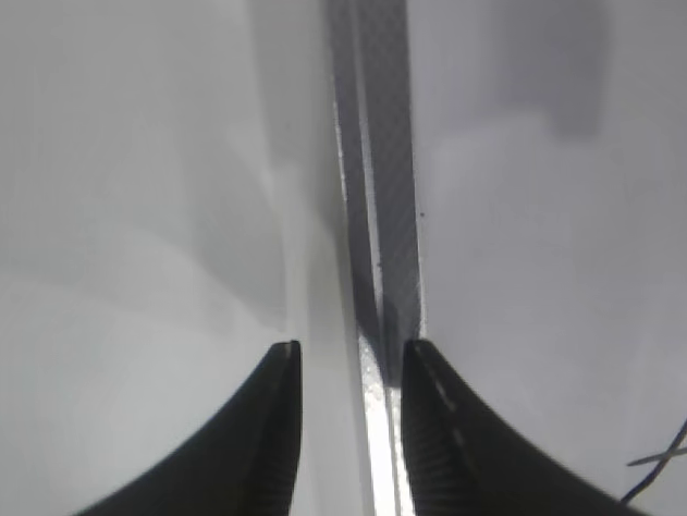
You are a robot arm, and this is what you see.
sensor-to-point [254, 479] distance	0.07 metres.
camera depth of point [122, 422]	0.16 metres.
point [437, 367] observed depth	0.10 metres.
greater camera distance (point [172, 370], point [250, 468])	Point [172, 370].
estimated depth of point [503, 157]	0.14 metres.
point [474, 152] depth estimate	0.14 metres.
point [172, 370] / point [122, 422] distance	0.02 metres.
